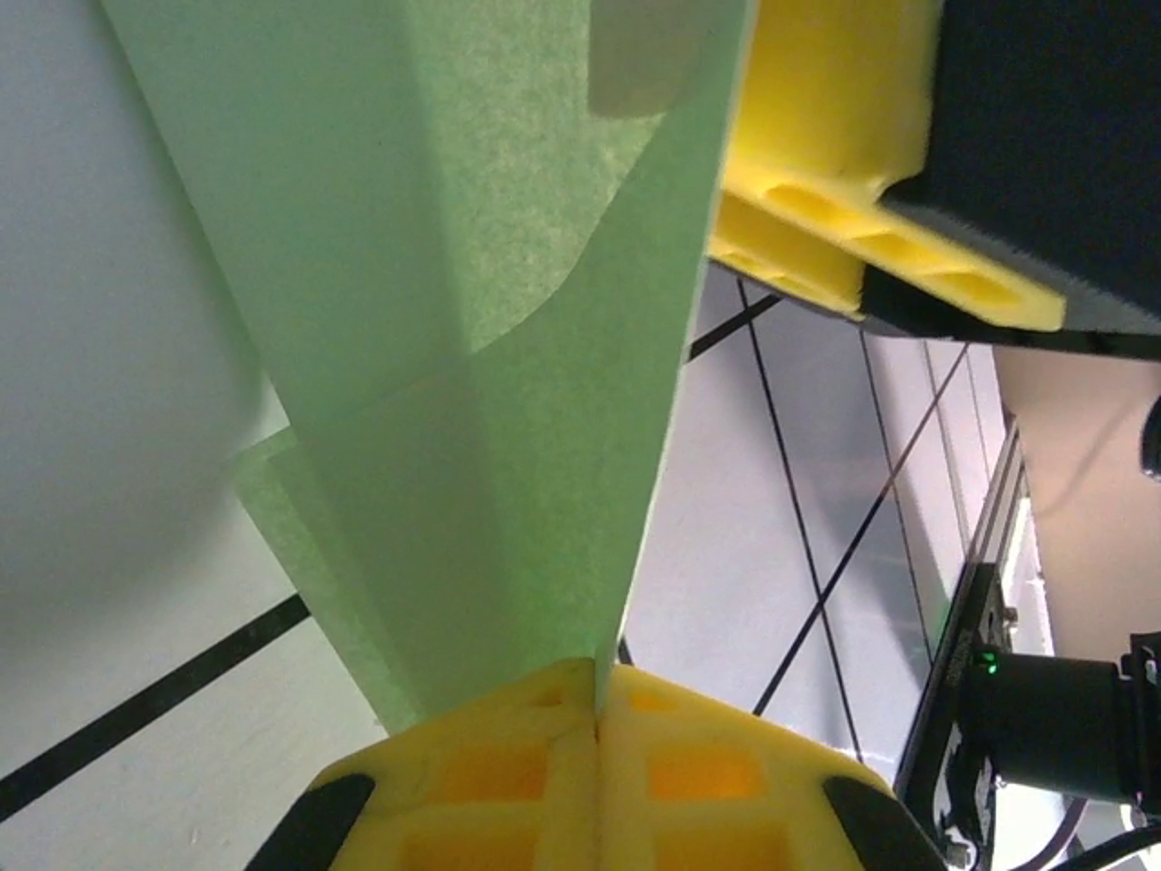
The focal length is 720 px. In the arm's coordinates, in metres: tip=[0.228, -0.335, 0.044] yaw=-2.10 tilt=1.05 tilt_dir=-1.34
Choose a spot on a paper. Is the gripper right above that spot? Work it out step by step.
Paper: pixel (474, 347)
Going straight down, the gripper lands at: (504, 689)
Error right in the image: about -0.012 m
Error up in the image: about 0.048 m
Image right, in the arm's axes = (cos(yaw), sin(yaw)) = (cos(-2.10), sin(-2.10)) = (-0.505, -0.863)
Image up, in the arm's axes = (-sin(yaw), cos(yaw)) = (0.863, -0.505)
Move = error right * image right + error up * image up = -0.012 * (-0.505, -0.863) + 0.048 * (0.863, -0.505) = (0.047, -0.014) m
New position = tip + move = (0.228, -0.335) + (0.047, -0.014) = (0.275, -0.349) m
Length of the move = sqrt(0.047^2 + (-0.014)^2) = 0.049 m
Lined up (within 0.02 m)? 0.049 >= 0.02, so no
